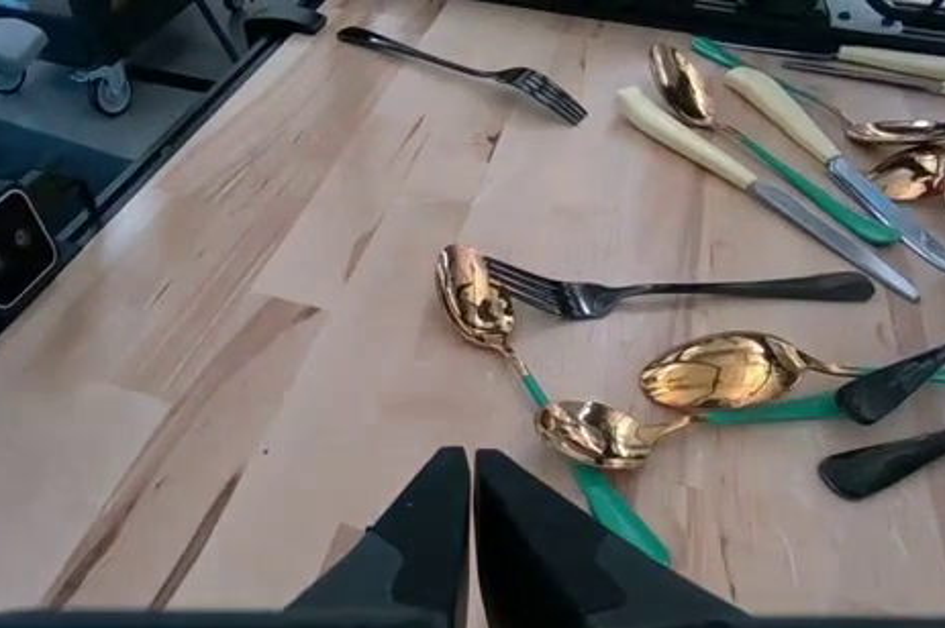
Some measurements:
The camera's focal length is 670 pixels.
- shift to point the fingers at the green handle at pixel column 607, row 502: Right 0.064 m and down 0.084 m
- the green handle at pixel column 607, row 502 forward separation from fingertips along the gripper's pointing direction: 0.126 m
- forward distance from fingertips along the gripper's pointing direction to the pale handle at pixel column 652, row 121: 0.361 m
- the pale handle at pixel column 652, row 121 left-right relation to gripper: Right
